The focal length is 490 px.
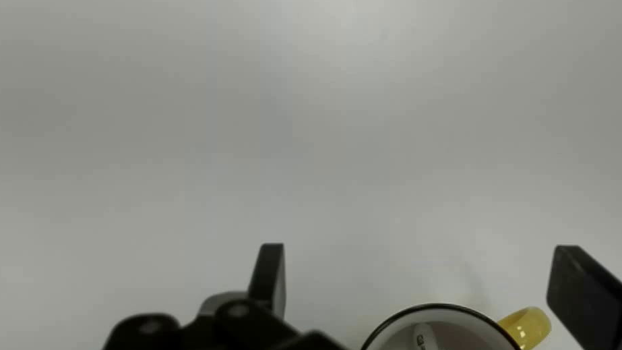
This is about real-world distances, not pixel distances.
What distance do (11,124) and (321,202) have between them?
0.275 m

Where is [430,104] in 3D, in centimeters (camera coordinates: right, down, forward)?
(9.4, -5.6, 39.2)

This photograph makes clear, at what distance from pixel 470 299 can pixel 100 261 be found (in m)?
0.279

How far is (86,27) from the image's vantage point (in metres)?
0.456

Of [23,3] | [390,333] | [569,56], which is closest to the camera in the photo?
[390,333]

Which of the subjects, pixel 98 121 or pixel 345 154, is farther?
pixel 98 121

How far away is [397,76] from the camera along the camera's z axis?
1.323 ft

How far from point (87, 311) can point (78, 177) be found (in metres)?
0.108

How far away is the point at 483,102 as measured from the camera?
0.387 meters

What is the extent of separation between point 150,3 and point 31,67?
4.64 inches

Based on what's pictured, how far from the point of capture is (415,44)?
41.1 centimetres

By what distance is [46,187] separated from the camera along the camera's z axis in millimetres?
410

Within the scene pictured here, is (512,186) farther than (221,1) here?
No

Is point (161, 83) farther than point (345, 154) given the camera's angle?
Yes

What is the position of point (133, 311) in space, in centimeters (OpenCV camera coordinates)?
(-13.2, 10.2, 36.8)

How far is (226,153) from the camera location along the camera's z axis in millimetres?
400

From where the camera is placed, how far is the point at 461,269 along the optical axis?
348 mm

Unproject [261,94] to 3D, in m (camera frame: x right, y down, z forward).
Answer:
(-0.040, -0.066, 0.413)

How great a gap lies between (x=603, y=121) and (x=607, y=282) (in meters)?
0.290

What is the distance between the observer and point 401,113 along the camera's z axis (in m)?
0.392

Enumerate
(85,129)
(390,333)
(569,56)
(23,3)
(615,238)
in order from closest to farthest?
(390,333) < (615,238) < (569,56) < (85,129) < (23,3)

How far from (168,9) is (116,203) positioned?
179 millimetres

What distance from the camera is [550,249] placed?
344 mm
